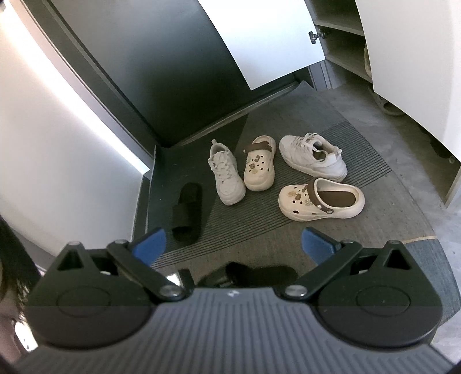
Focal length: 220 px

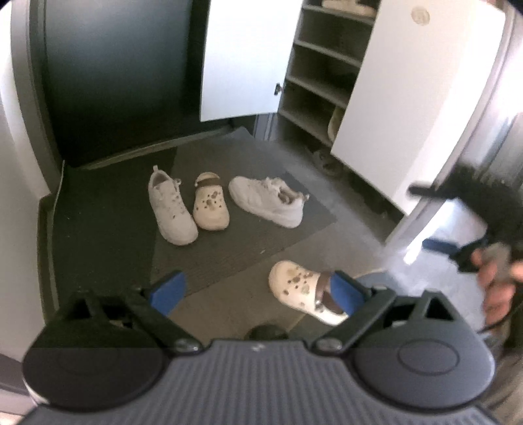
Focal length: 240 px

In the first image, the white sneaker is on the right.
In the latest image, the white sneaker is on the left.
